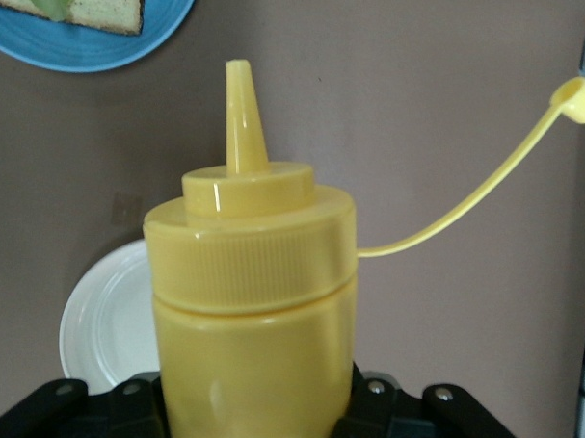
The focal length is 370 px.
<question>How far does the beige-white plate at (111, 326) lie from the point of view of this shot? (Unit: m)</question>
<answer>0.335 m.</answer>
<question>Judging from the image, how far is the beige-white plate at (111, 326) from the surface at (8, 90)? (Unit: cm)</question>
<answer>I'd say 21.3 cm.</answer>
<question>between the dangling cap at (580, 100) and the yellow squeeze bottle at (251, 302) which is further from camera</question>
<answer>The dangling cap is the more distant one.</answer>
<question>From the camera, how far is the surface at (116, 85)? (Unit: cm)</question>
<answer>Around 30.7 cm.</answer>
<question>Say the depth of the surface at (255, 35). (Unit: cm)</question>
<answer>I'd say 31.0 cm.</answer>
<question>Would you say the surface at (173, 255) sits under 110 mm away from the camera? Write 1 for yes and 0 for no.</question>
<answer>1</answer>
